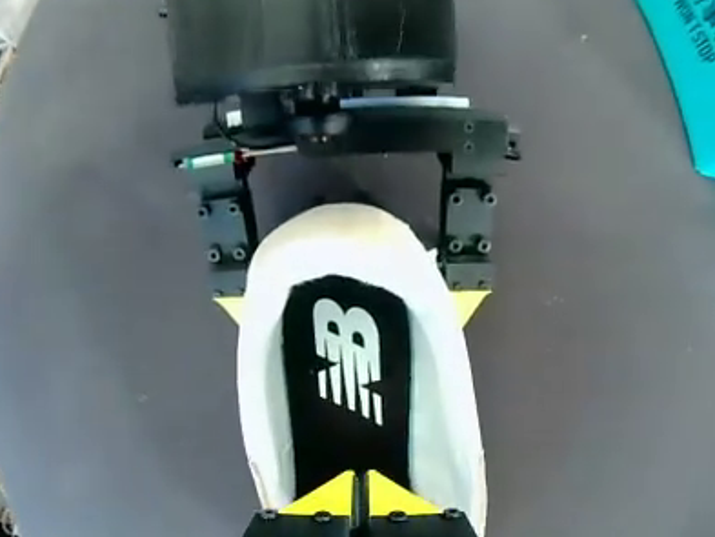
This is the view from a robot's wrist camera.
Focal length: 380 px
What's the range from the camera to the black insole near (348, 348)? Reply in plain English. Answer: From where the picture was taken, the black insole near (348, 348) is about 16.7 centimetres away.
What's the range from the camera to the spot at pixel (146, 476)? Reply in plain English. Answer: From where the picture was taken, the spot at pixel (146, 476) is about 20.6 centimetres away.
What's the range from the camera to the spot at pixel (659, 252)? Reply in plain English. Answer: From where the picture was taken, the spot at pixel (659, 252) is about 20.5 centimetres away.
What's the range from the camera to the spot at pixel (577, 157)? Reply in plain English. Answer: From where the picture was taken, the spot at pixel (577, 157) is about 21.3 centimetres away.
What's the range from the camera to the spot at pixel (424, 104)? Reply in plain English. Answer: From where the picture was taken, the spot at pixel (424, 104) is about 12.1 centimetres away.
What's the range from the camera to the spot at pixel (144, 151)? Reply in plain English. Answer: From where the picture was taken, the spot at pixel (144, 151) is about 22.6 centimetres away.
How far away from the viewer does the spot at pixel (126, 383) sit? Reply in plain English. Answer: Seen from the camera, the spot at pixel (126, 383) lies at a depth of 21.2 centimetres.
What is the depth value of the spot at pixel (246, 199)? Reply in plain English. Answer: The camera depth at the spot at pixel (246, 199) is 15.7 centimetres.
